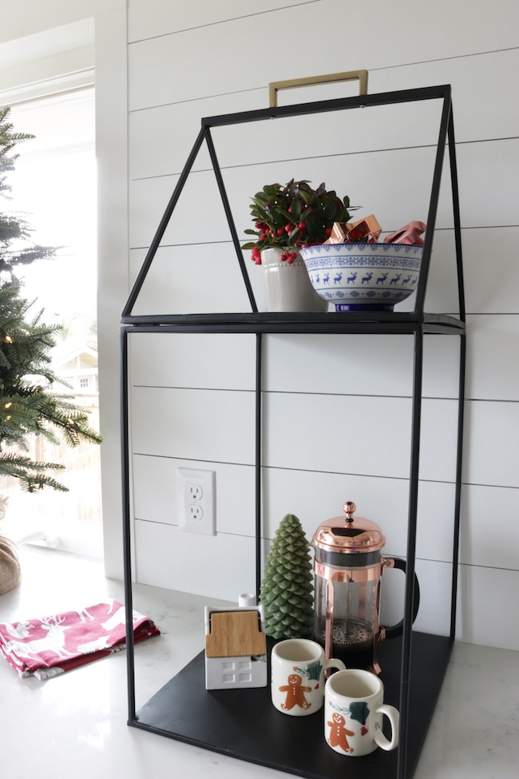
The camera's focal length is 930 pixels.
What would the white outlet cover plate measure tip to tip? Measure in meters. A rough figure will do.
0.1 meters
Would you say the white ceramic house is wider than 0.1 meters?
nope
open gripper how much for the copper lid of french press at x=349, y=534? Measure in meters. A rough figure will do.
0.1 meters
